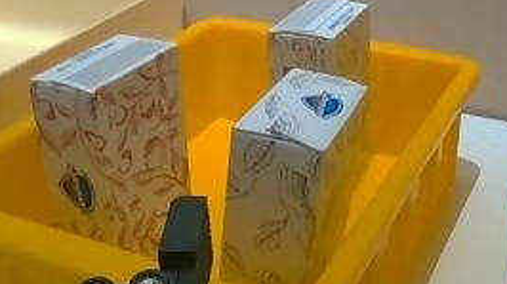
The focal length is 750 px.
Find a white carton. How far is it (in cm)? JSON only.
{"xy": [109, 105], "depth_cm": 30.7}
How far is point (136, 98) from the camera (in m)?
0.323
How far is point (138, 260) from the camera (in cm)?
25.0
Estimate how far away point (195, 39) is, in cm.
46.0
